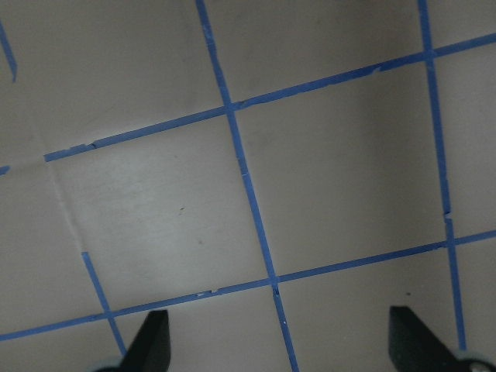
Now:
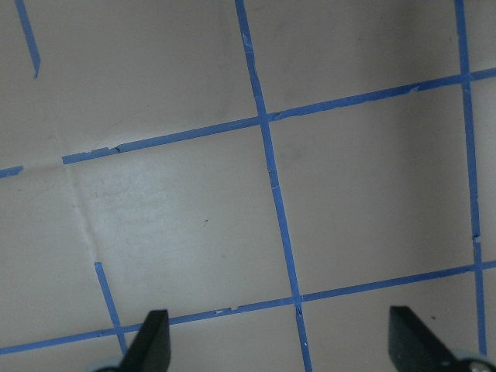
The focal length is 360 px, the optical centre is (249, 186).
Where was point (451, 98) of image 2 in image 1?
[414, 77]
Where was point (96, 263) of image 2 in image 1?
[83, 253]
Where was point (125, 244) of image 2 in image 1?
[108, 234]
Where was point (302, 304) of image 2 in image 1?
[279, 284]
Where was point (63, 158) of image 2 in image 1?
[45, 156]
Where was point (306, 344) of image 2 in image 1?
[285, 323]
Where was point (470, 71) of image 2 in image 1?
[433, 48]
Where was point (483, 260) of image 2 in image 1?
[455, 236]
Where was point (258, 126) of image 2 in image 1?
[224, 116]
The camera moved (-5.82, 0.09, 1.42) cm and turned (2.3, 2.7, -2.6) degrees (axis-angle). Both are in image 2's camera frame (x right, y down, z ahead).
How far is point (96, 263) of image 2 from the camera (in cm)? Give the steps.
Match in image 1: (83, 253)
Lens distortion: small
With the camera's turn undone = (83, 253) rotated by (-2.3, -2.7, 2.6) degrees = (57, 262)
Parallax in x = 57 - 96 = -39 px
Pixels from centre = 57 - 249 = -192 px
Depth = (focal length * move right - pixels from centre * move ahead) / parallax = (360 * (-5.82) - (-192) * 1.42) / (-39) = (-2095.2 - (-272.64)) / (-39) = -1822.56 / (-39) = 46.7 cm
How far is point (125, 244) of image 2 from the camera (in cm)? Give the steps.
Match in image 1: (108, 234)
Lens distortion: small
With the camera's turn undone = (108, 234) rotated by (-2.3, -2.7, 2.6) degrees = (85, 243)
Parallax in x = 85 - 125 = -40 px
Pixels from centre = 85 - 249 = -164 px
Depth = (focal length * move right - pixels from centre * move ahead) / parallax = (360 * (-5.82) - (-164) * 1.42) / (-40) = (-2095.2 - (-232.88)) / (-40) = -1862.32 / (-40) = 46.6 cm
